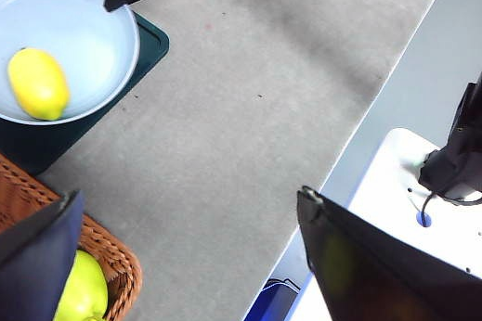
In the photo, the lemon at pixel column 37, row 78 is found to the left of the gripper.
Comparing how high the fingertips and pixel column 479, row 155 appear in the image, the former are lower.
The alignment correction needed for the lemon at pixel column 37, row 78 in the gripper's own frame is 17.0 cm to the left and 5.2 cm down.
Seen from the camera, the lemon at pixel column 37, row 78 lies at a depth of 46.4 cm.
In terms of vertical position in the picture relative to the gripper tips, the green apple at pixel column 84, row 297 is further down.
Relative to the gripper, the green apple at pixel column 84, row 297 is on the left.
